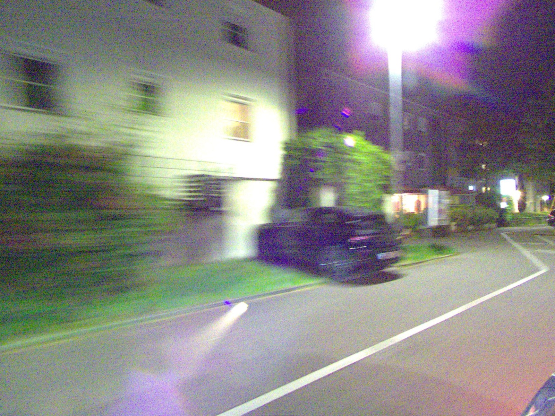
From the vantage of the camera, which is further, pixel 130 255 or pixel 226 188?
pixel 226 188

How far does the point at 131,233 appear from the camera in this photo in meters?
4.66

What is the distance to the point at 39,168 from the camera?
449 cm

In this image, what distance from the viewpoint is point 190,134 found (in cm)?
953

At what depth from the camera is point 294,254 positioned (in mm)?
8168

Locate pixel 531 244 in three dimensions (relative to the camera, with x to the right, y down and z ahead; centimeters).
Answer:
(979, 134, 1305)

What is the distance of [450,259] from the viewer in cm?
926

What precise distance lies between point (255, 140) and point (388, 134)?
1668 cm

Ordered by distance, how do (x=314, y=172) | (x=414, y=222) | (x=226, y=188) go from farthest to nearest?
(x=414, y=222) > (x=314, y=172) > (x=226, y=188)

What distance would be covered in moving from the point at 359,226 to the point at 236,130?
5868 mm

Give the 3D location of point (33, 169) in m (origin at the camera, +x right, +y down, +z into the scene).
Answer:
(-3.07, -0.47, 4.42)

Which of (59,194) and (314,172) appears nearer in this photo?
(59,194)

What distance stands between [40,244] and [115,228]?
0.90m

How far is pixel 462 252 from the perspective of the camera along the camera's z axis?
10.4 meters

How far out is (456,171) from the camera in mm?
33982

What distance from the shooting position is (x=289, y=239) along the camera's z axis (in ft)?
27.6

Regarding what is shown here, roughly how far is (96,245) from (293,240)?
5.61 meters

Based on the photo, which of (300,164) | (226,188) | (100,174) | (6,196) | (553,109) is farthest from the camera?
(553,109)

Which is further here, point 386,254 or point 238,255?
point 238,255

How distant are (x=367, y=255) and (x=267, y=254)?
3065mm

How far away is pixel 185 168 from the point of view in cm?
943

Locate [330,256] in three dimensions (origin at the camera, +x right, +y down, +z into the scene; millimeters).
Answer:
(1120, 978, 7204)

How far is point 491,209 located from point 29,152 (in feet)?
89.3
